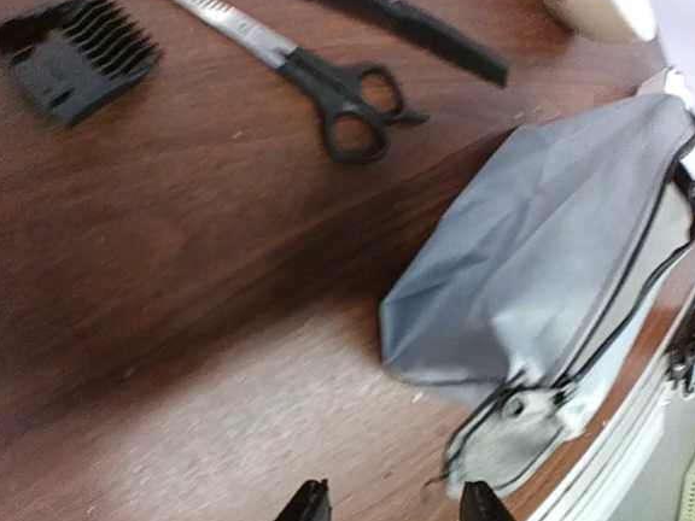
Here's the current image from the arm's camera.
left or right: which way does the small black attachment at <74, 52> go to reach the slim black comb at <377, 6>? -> right
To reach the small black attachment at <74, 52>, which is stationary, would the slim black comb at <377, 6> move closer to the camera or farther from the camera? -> closer
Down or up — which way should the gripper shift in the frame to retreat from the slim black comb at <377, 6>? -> down
